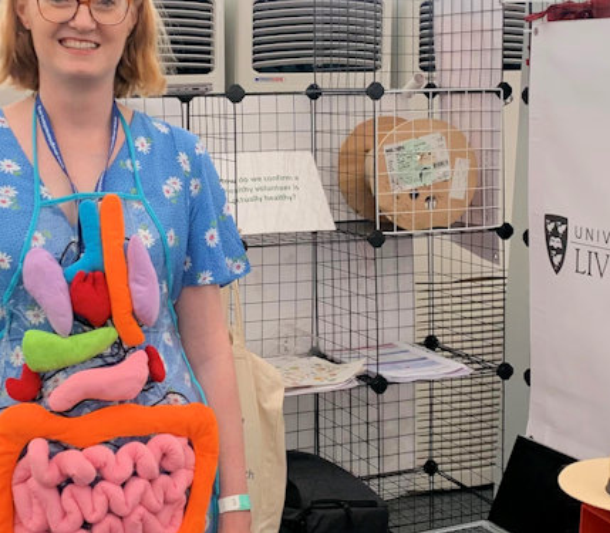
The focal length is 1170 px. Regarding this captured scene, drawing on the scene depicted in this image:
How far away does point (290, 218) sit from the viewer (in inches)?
112

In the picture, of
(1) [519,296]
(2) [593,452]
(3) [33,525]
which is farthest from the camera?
(1) [519,296]

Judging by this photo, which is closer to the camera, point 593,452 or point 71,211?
point 71,211

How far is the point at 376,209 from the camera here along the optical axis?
281 centimetres

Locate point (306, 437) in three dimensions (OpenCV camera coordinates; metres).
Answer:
(0.00, 0.47, 3.21)

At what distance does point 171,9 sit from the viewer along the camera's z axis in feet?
11.6

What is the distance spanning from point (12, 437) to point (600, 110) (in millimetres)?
1458

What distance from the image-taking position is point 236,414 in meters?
1.63

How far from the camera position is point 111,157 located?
1531mm

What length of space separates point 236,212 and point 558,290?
796mm

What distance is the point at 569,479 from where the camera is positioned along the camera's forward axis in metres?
2.02

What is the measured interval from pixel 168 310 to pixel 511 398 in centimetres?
179

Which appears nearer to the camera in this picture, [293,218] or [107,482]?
[107,482]

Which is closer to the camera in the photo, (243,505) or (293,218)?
(243,505)

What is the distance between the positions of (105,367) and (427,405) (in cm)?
258

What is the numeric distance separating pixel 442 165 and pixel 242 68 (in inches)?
39.7

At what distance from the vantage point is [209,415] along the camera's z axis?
1.50 meters

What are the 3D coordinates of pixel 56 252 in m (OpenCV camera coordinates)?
(-0.31, -0.02, 1.46)

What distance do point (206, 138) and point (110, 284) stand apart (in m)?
1.56

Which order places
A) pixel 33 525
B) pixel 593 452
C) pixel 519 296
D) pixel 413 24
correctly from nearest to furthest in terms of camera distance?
pixel 33 525 → pixel 593 452 → pixel 519 296 → pixel 413 24

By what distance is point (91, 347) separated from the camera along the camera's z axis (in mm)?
1416

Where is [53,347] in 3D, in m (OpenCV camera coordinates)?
(-0.30, 0.10, 1.40)

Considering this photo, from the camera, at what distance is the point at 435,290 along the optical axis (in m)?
3.46
